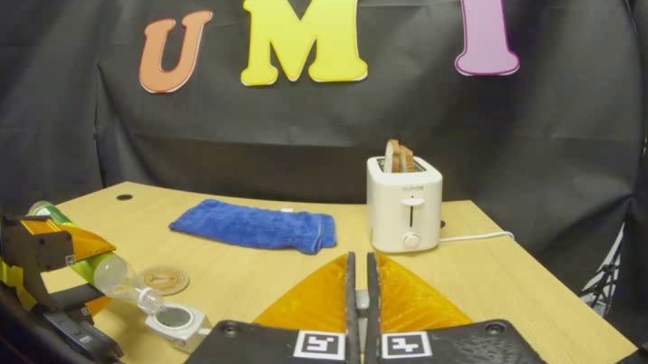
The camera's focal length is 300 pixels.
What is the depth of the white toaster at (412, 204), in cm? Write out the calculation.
True size ≈ 12.8 cm
Edge pixels: (367, 204), (440, 204)
Apparent size = 440 − 367 = 73 px
Distance from the camera = focal length × true size ÷ apparent size = 300 × 12.8 ÷ 73 = 52.6 cm
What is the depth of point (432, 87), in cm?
65.8
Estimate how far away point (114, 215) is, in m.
0.592
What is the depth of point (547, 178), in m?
0.614
